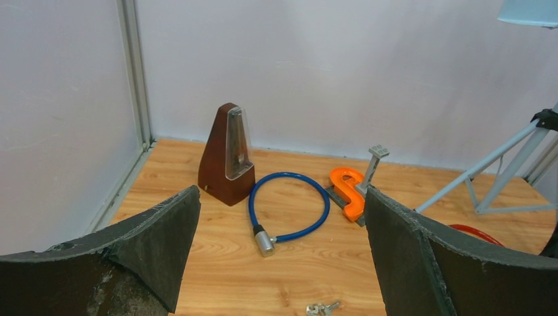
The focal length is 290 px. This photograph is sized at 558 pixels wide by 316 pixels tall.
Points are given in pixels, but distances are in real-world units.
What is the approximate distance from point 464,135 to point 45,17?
3.190 ft

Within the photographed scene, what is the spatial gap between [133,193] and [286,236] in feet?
1.075

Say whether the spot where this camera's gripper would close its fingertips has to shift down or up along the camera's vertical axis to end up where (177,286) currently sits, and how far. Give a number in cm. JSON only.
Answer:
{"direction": "down", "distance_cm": 3.5}

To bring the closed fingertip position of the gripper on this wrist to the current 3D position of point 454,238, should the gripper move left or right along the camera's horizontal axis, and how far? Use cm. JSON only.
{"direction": "right", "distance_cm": 5.2}

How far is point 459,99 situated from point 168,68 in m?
0.758

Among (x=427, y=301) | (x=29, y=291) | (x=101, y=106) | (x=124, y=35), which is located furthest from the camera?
(x=124, y=35)

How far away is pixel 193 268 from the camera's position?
0.475m

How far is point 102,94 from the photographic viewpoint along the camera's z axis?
0.555 meters

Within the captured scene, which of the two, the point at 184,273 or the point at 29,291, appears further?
the point at 184,273

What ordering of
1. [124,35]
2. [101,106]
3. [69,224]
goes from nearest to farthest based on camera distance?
[69,224] < [101,106] < [124,35]

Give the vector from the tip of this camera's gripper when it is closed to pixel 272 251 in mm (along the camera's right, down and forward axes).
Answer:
(-20, 146, 365)

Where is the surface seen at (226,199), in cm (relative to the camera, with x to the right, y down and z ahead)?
(-12.2, 8.2, 59.8)

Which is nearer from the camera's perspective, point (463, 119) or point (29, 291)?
point (29, 291)

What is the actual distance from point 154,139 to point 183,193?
0.742 meters

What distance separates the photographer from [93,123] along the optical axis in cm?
53.0

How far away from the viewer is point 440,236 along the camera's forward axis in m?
0.085

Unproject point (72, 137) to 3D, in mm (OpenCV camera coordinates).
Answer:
(-357, -40, 475)

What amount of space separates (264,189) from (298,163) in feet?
0.481

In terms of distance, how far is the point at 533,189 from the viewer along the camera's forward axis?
2.772 ft

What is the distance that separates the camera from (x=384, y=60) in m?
0.694

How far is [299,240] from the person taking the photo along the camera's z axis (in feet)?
1.831

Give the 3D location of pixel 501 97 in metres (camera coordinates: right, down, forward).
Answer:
(0.588, -0.171, 0.761)

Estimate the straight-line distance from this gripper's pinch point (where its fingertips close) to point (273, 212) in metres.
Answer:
0.467

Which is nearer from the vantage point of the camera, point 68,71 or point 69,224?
point 68,71

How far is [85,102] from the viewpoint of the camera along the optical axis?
0.500 metres

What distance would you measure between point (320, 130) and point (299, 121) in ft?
0.220

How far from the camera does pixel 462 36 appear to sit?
2.191 feet
